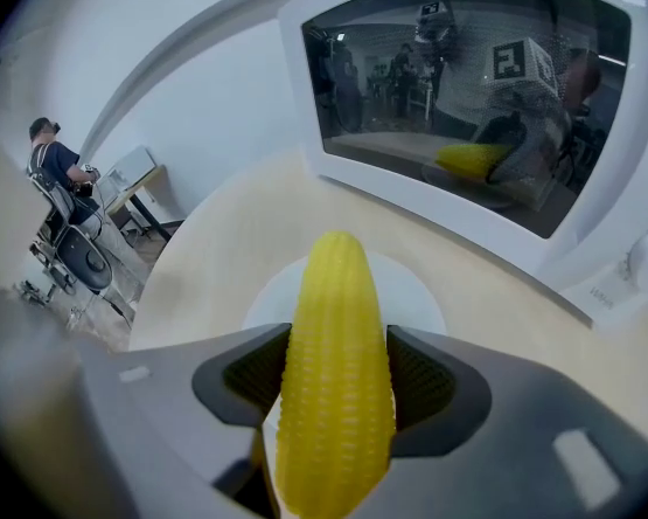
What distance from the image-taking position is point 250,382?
0.243 ft

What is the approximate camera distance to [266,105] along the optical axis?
0.813 meters

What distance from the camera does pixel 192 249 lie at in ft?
0.794

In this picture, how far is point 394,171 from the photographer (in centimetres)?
16.7

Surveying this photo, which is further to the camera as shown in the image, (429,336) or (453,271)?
(453,271)

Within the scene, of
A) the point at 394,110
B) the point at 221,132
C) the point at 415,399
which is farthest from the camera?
the point at 221,132

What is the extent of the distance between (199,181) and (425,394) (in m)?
1.892

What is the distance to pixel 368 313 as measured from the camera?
0.100m

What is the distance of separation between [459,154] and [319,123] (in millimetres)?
182

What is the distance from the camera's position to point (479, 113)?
0.072m

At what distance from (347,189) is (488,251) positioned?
0.205 metres

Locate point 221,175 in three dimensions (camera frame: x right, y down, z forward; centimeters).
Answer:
(-86.5, -66.9, 127.1)

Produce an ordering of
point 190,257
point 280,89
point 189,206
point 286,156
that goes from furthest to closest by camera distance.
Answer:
point 189,206 → point 280,89 → point 286,156 → point 190,257

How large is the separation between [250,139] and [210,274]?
119.8 centimetres

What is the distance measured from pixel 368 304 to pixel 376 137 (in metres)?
0.167

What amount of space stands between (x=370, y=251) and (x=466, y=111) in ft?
0.467

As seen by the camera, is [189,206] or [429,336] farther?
[189,206]

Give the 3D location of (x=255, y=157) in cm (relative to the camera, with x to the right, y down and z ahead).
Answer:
(-50.5, -71.5, 110.6)

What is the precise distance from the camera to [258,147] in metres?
1.046

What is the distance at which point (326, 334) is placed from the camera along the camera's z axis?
0.092 m

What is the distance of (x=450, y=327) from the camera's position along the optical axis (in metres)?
0.117

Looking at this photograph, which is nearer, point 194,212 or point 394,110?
point 394,110

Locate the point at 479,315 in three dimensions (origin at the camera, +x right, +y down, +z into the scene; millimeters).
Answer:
(128, 50, 114)
